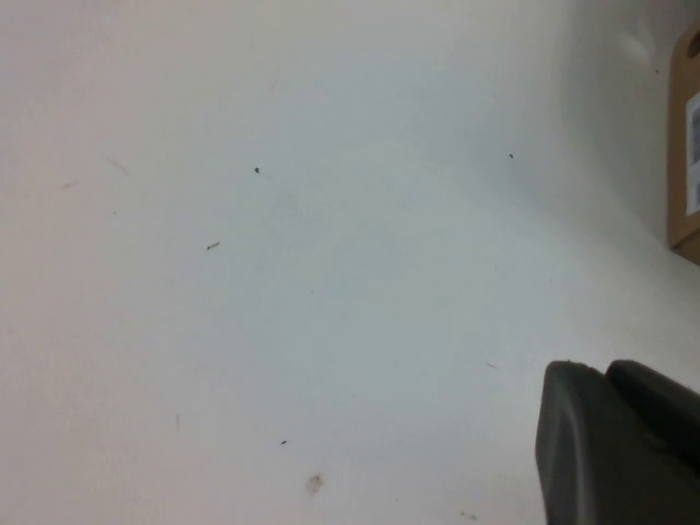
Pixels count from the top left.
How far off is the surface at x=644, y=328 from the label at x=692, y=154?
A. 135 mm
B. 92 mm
A.

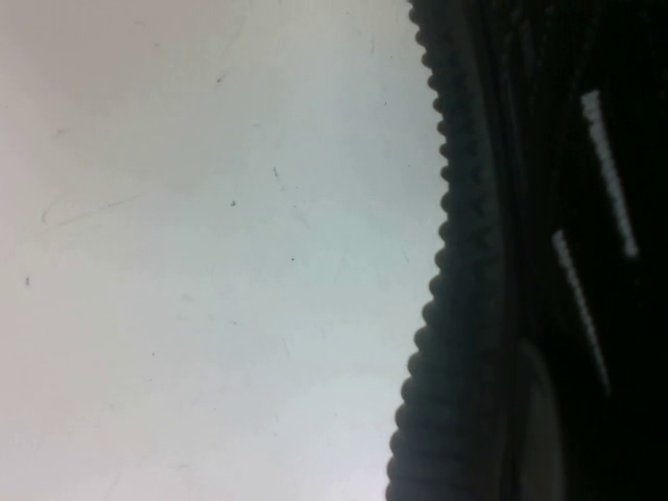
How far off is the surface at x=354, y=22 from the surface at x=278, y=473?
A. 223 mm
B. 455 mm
A.

